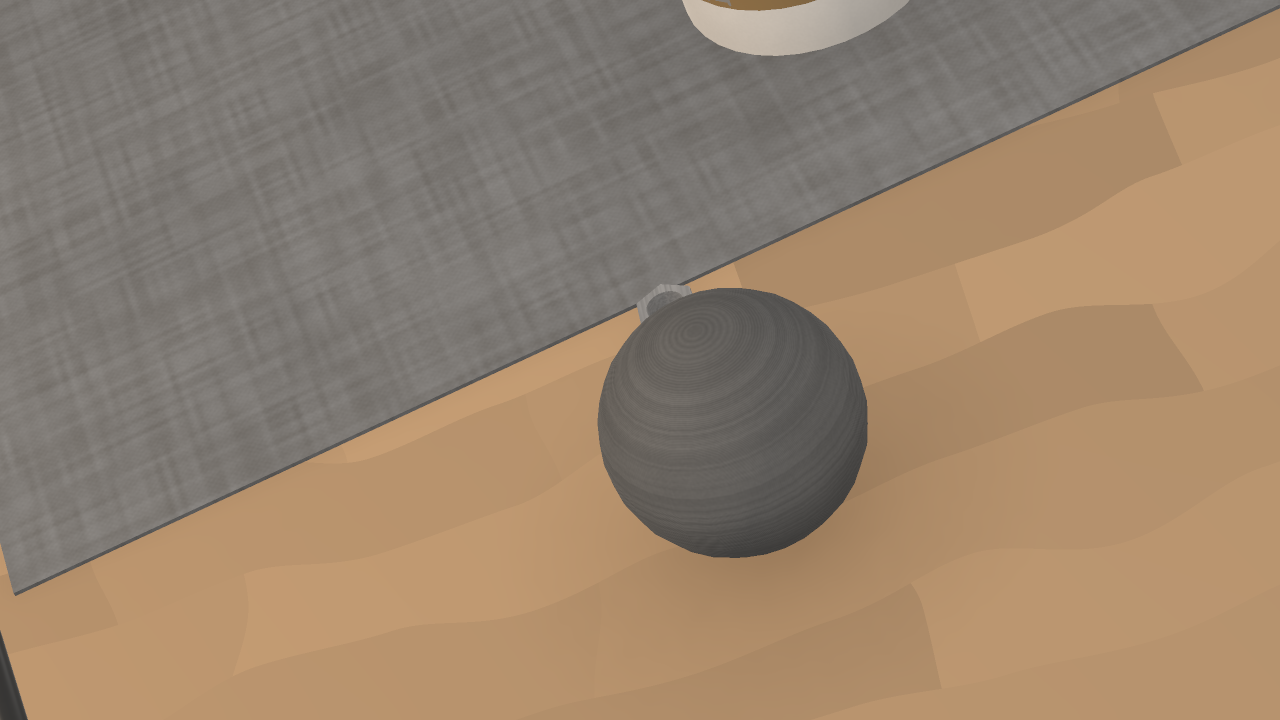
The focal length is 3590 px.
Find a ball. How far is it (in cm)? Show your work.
Location: (732, 422)
Edge pixels: (597, 423), (867, 423)
Size in the image = 867 - 597 = 270 px
True size ≈ 5.6 cm
Distance from the camera = focal length × true size / size in the image = 3590 × 5.6 / 270 = 74.5 cm
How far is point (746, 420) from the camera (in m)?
0.72
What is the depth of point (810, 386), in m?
0.73
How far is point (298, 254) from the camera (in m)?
0.88
